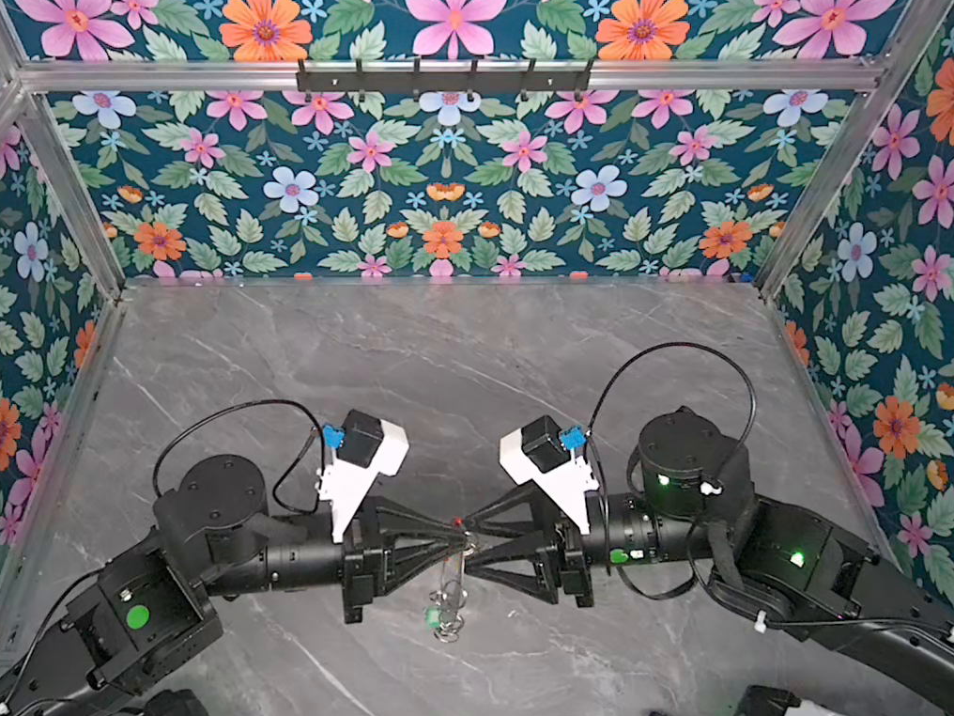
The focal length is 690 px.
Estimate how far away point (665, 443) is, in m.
0.495
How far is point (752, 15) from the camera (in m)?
0.902
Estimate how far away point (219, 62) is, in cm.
94.8
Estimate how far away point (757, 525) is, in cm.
51.6
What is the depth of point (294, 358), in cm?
112.4
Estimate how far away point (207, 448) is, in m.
1.020
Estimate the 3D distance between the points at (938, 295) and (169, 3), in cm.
105.8
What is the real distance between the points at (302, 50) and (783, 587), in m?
0.838
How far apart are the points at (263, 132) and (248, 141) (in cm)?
2.8
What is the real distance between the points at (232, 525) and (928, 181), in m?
0.978
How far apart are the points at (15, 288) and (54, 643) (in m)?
0.687
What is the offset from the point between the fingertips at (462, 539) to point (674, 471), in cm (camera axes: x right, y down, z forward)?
14.0, -7.0, -8.0
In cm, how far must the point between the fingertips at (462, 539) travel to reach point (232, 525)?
19.5
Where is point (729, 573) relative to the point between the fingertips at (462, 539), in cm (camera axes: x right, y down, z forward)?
18.3, 0.5, -6.8
